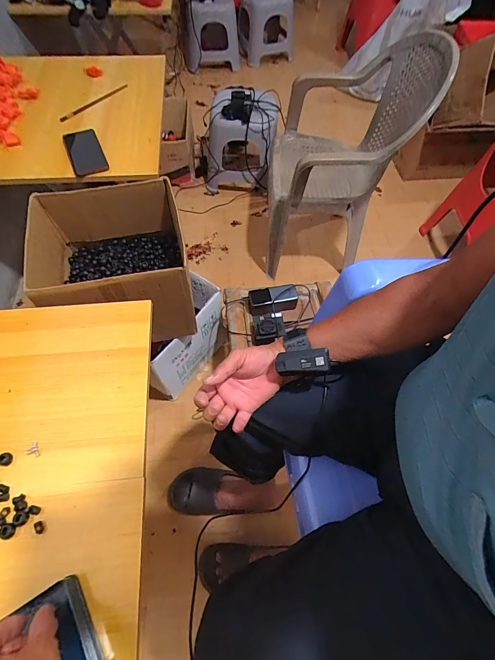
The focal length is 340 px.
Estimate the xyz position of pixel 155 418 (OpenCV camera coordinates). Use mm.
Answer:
(-268, 258, 984)

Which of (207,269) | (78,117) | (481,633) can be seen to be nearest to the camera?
(481,633)

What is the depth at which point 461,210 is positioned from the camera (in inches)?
48.60

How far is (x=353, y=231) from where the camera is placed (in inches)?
44.61

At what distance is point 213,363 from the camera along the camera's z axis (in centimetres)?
110.2

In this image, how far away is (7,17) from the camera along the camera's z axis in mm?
1032

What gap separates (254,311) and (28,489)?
609mm

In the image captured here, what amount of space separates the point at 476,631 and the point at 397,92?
123.9cm

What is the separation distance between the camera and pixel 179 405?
3.388 ft

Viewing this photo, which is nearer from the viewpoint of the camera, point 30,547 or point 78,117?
point 30,547

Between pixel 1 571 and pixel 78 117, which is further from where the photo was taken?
pixel 78 117

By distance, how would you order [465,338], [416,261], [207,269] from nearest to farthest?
[465,338] → [416,261] → [207,269]

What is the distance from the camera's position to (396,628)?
0.389 metres

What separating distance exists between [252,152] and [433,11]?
105.7 cm

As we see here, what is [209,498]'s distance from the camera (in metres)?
0.853

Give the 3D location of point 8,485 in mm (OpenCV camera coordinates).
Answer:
(-323, 210, 456)

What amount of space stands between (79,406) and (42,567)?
7.98 inches

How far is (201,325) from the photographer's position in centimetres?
92.1

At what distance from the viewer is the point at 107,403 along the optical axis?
0.518m

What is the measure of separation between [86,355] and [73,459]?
0.161m

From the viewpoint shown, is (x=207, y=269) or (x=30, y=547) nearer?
(x=30, y=547)

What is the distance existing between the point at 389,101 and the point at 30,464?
128.7 centimetres

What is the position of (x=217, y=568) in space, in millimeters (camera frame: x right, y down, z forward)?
(-71, 570, 808)
